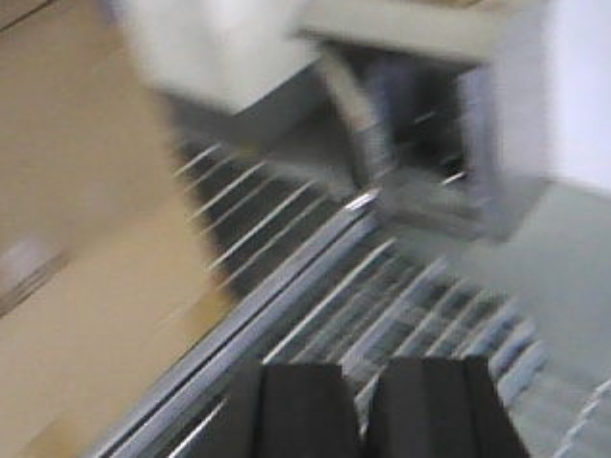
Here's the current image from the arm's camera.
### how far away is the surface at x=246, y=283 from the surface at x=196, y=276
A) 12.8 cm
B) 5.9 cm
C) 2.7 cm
A) 12.8 cm

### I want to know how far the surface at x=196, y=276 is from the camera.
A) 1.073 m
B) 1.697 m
A) 1.073 m

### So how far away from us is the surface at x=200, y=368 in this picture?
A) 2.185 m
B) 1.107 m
B) 1.107 m

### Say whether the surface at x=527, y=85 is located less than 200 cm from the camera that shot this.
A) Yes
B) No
A) Yes

